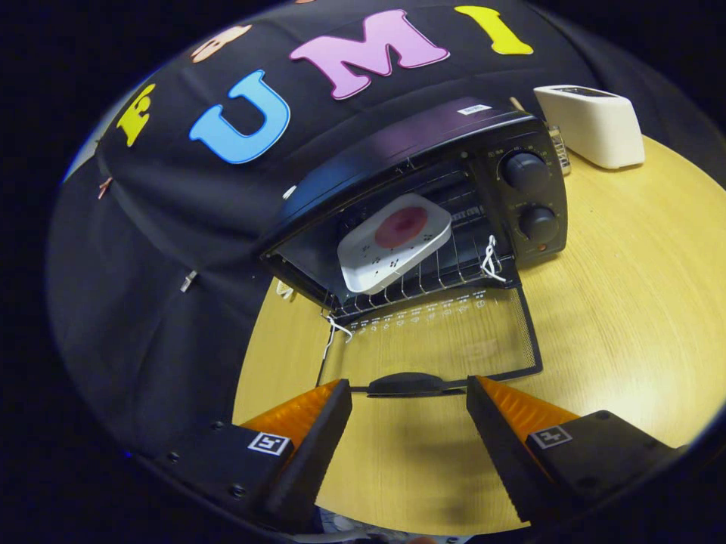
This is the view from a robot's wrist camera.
The camera is separated from the toaster oven at x=425, y=204 by 316 millimetres.
distance from the white rectangular tray at x=392, y=245 to the toaster oven at x=425, y=204 is roughly 84 millimetres
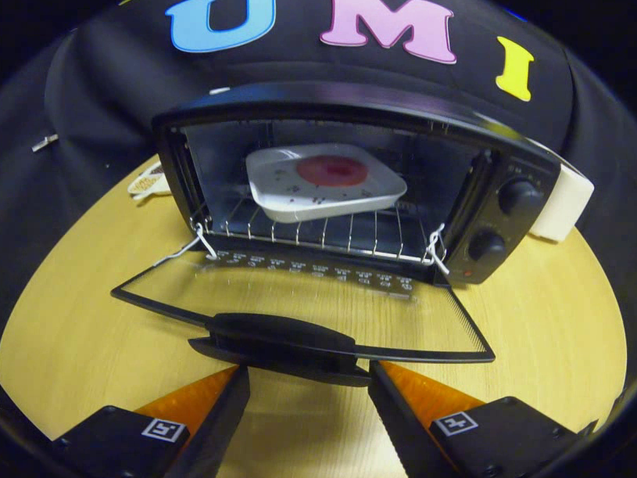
The camera is separated from the white square plate at x=322, y=181 by 270 millimetres.
distance from the black toaster oven at x=491, y=167 to the white square plate at x=322, y=181 is roughly 170 millimetres
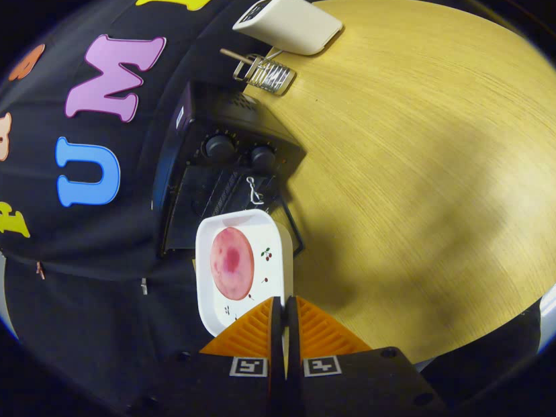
The camera is separated from the yellow wooden worktop at x=423, y=160 by 201 millimetres.
distance from the white square plate at x=244, y=271 to the yellow wooden worktop at x=423, y=160 is roughly 230 millimetres
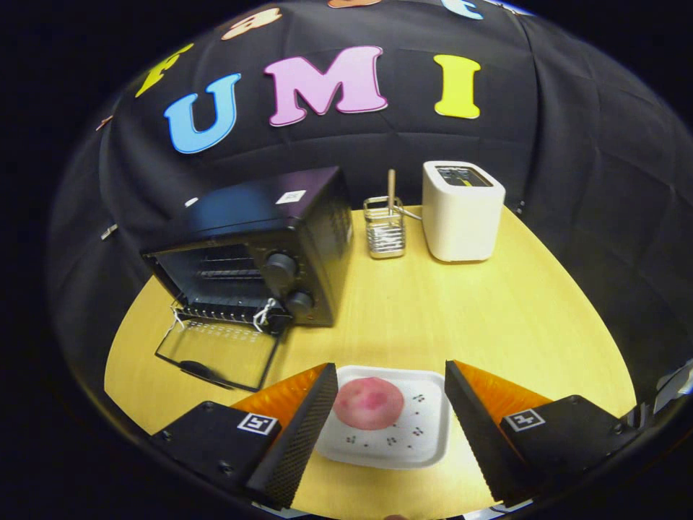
The camera is separated from the surface at x=272, y=330 by 318 millimetres.
distance from the surface at x=272, y=330 to the round yellow wooden table at x=430, y=318 is roughly 236 millimetres
